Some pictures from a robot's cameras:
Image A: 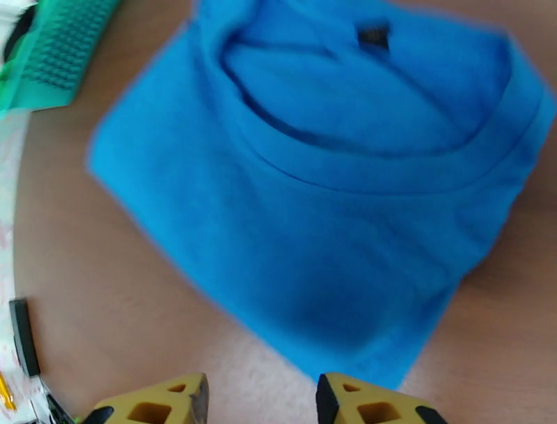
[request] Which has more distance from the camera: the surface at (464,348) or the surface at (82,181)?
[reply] The surface at (82,181)
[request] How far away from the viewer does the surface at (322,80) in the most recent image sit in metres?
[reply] 0.133 m
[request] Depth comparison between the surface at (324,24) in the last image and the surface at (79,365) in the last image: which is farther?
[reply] The surface at (79,365) in the last image
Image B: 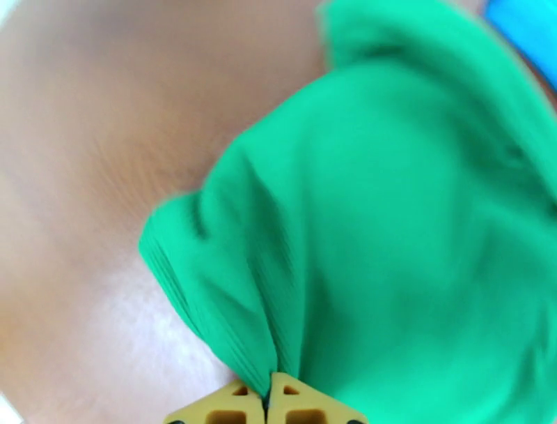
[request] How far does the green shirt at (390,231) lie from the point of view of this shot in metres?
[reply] 0.119 m
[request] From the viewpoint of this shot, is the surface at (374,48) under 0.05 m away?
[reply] No
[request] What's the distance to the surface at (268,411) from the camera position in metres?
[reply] 0.066 m
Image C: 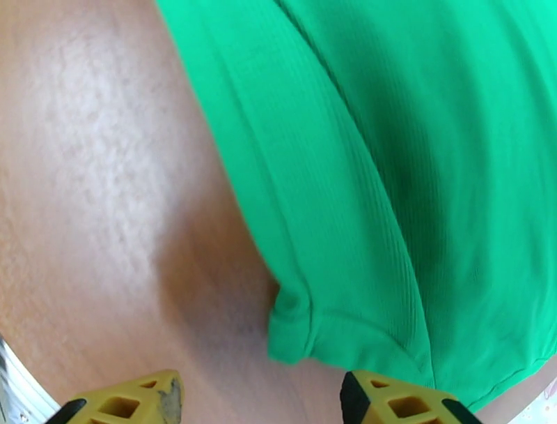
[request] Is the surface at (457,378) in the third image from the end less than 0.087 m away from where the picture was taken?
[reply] No
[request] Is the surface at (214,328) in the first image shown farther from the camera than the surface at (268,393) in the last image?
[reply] Yes
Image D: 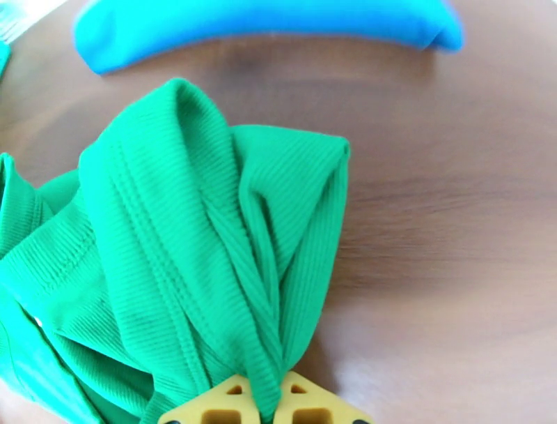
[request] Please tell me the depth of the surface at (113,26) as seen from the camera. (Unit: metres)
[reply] 0.125 m
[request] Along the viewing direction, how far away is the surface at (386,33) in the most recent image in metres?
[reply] 0.111 m
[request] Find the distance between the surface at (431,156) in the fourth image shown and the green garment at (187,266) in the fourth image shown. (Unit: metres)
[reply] 0.126 m
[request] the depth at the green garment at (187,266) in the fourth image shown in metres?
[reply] 0.081 m
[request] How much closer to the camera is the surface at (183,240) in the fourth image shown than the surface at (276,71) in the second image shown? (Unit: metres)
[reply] 0.050 m
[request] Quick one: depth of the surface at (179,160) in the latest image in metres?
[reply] 0.081 m
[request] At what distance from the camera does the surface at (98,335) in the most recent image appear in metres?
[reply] 0.090 m
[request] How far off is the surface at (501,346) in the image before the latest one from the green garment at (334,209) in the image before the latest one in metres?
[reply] 0.178 m
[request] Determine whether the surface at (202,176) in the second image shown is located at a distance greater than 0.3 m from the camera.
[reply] No
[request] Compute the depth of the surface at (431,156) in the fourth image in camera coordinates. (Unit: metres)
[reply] 0.129 m
